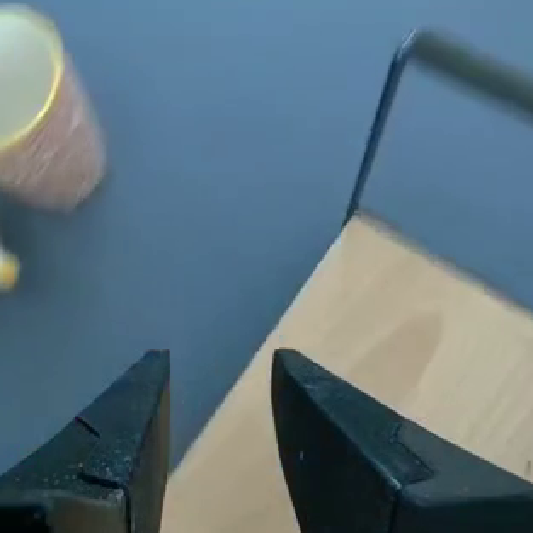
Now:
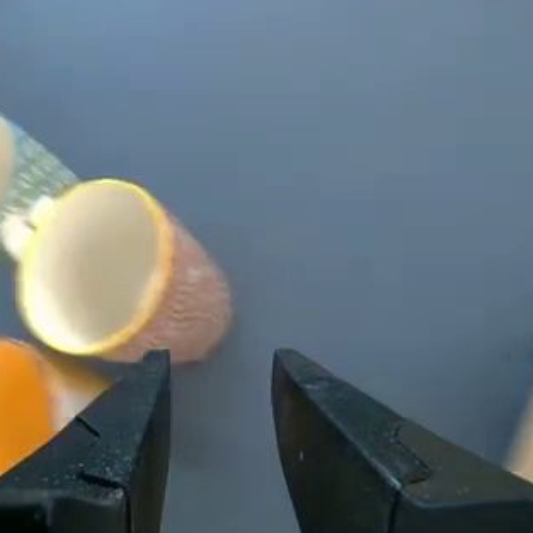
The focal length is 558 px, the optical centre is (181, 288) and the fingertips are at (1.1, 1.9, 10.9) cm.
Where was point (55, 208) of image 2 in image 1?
out of view
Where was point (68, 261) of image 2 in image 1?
out of view
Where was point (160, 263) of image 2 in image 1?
[49, 100]
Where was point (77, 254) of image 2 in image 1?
out of view
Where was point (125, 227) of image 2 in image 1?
[24, 63]
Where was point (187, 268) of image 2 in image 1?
[71, 110]
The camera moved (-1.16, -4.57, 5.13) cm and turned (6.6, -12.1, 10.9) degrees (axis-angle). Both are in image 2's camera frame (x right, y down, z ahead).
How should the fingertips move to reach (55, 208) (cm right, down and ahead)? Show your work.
Match in image 1: out of view, so can't triangulate
Depth ~ 28.4 cm
Right of the camera = (x - centre x) * depth / focal length = (55 - 181) * 28.4 / 558 = -6.4 cm
Down from the camera = (y - centre y) * depth / focal length = (208 - 288) * 28.4 / 558 = -4.1 cm
From the fingertips = (right, down, depth) - fingertips = (-6.4, -4.1, 28.4) - (1.1, 1.9, 10.9) = (-7.5, -6.0, 17.5) cm
Between the fingers? no
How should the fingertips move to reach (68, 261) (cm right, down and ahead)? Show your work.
Match in image 1: out of view, so can't triangulate
Depth ~ 28.0 cm
Right of the camera = (x - centre x) * depth / focal length = (68 - 181) * 28.0 / 558 = -5.7 cm
Down from the camera = (y - centre y) * depth / focal length = (261 - 288) * 28.0 / 558 = -1.4 cm
From the fingertips = (right, down, depth) - fingertips = (-5.7, -1.4, 28.0) - (1.1, 1.9, 10.9) = (-6.8, -3.3, 17.1) cm
Between the fingers? no
